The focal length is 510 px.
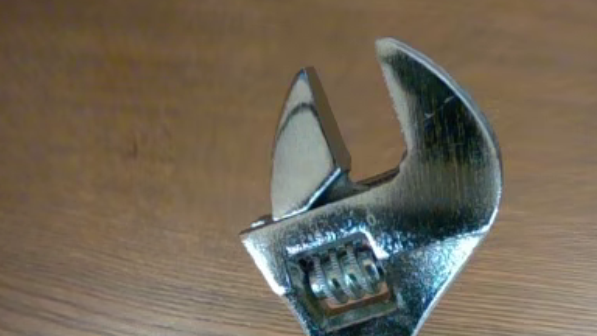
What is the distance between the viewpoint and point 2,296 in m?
0.27

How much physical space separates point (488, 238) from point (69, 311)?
0.671 feet

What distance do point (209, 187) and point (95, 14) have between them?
94 millimetres

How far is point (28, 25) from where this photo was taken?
259 mm

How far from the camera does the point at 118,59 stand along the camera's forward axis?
24.9cm

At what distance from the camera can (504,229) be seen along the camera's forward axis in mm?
211

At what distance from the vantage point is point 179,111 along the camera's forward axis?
0.24 meters

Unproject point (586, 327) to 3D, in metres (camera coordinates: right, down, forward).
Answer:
(0.128, 0.071, 0.204)

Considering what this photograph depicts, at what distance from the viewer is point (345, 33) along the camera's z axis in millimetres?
224

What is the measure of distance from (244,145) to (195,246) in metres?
0.05

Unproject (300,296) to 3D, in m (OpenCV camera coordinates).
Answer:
(0.001, 0.022, 0.085)

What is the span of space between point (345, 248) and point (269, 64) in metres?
0.16

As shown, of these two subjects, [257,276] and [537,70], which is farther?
[257,276]

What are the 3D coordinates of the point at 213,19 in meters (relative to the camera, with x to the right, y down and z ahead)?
(-0.036, -0.066, 0.238)

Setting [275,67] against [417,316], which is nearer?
[417,316]

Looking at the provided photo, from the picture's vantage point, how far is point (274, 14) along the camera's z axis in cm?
23.1

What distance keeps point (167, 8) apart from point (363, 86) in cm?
9.5

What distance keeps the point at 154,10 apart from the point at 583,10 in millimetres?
188

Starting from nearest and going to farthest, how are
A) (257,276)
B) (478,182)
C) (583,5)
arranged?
(478,182) → (583,5) → (257,276)

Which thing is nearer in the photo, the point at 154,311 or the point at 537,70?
the point at 537,70

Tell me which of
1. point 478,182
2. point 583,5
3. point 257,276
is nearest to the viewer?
point 478,182

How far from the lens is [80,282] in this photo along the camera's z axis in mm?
259

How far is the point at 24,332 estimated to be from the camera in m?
0.27
